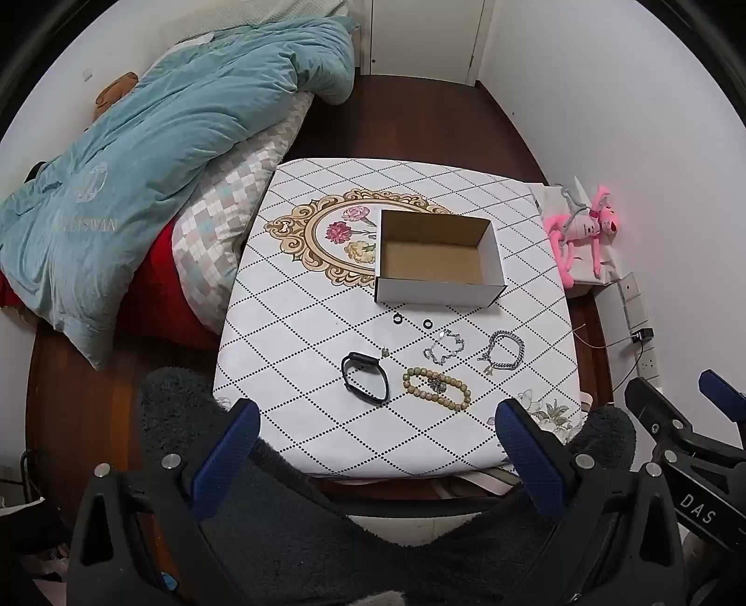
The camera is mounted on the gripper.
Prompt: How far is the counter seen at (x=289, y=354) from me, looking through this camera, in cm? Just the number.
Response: 38.3

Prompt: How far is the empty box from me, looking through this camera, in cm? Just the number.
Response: 44.9

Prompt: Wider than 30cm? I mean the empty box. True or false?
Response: false

